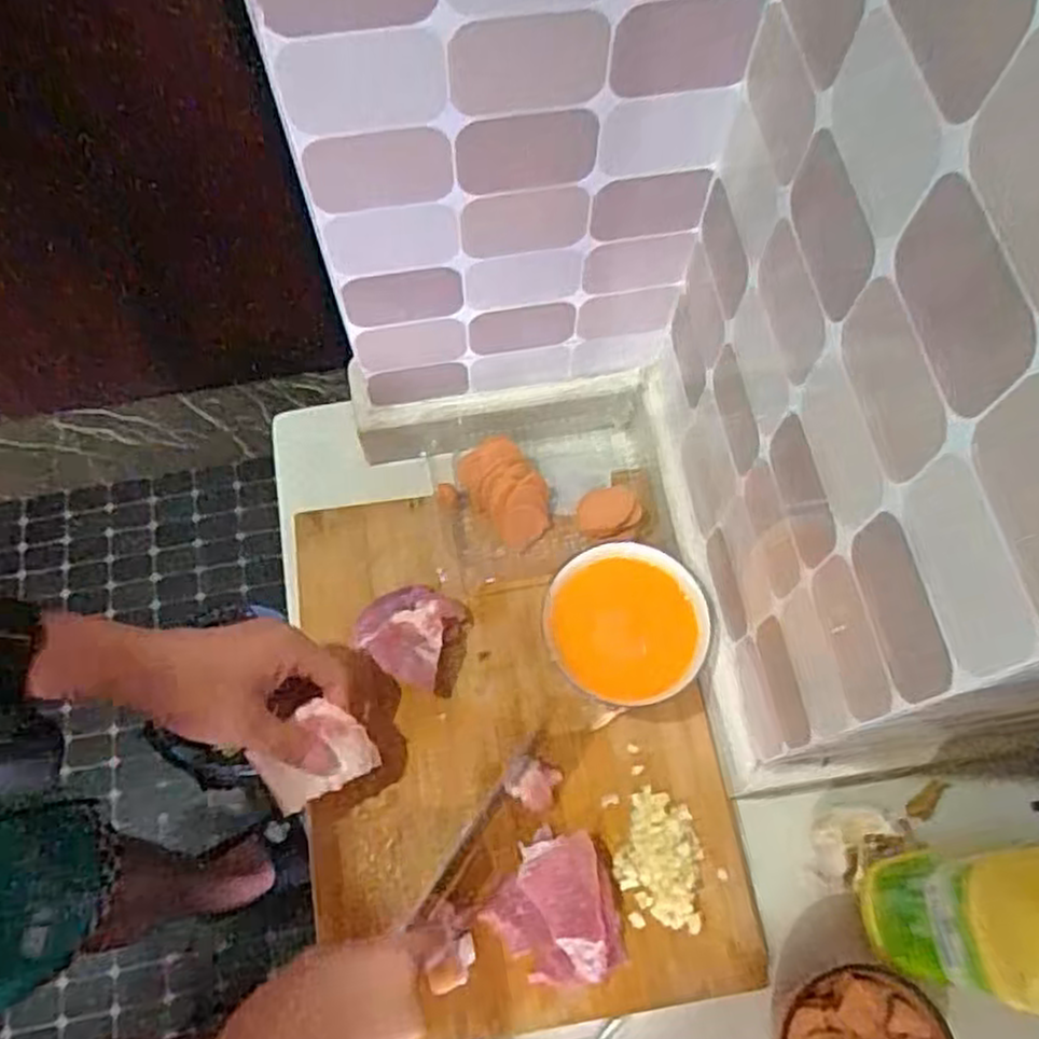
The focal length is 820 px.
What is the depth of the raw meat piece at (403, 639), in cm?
57.6
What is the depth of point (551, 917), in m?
0.504
